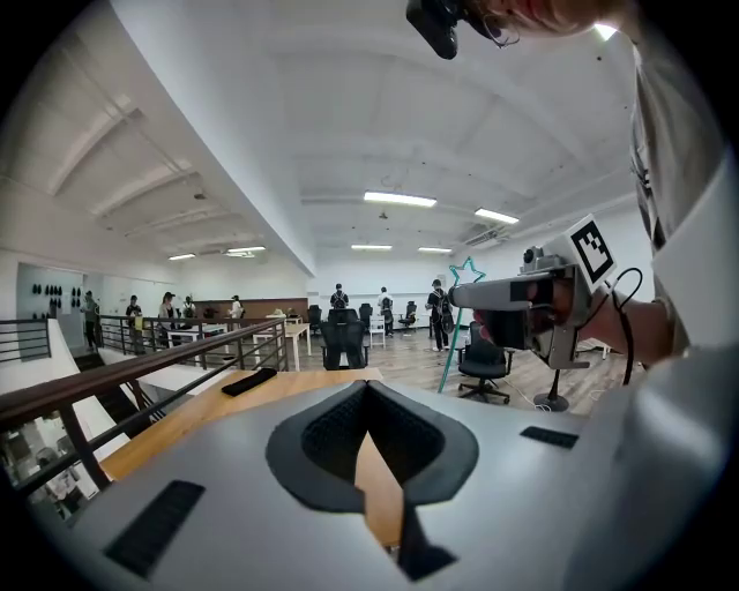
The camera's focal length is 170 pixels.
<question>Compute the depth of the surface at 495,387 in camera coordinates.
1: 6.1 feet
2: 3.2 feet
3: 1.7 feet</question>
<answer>1</answer>
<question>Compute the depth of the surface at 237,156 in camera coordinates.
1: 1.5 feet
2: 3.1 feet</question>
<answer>2</answer>
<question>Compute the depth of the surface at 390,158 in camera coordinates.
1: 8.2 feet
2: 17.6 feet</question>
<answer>1</answer>
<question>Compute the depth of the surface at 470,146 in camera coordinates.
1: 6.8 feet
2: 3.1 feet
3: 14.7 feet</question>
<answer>1</answer>
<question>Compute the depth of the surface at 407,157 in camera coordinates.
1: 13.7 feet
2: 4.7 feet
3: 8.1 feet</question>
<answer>3</answer>
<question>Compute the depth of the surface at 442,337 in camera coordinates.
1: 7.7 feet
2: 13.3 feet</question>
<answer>2</answer>
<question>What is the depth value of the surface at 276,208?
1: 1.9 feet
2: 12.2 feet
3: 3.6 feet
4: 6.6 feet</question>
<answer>4</answer>
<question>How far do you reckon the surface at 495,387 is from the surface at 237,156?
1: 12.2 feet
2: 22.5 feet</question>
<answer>1</answer>
